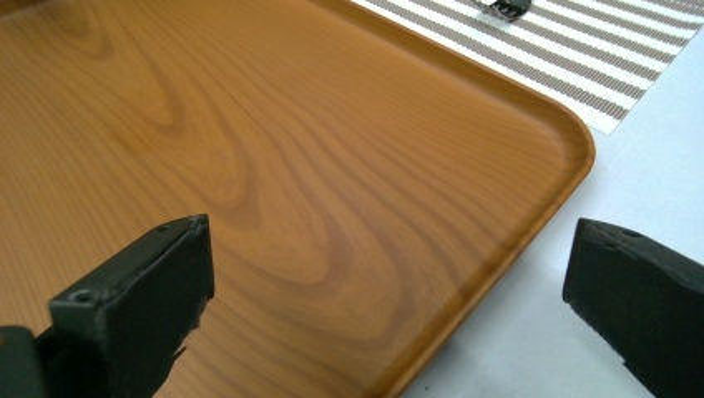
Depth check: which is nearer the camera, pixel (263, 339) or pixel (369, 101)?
pixel (263, 339)

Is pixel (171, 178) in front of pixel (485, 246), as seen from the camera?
No.

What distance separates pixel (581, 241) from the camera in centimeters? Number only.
8.3

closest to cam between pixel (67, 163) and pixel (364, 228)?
pixel (364, 228)

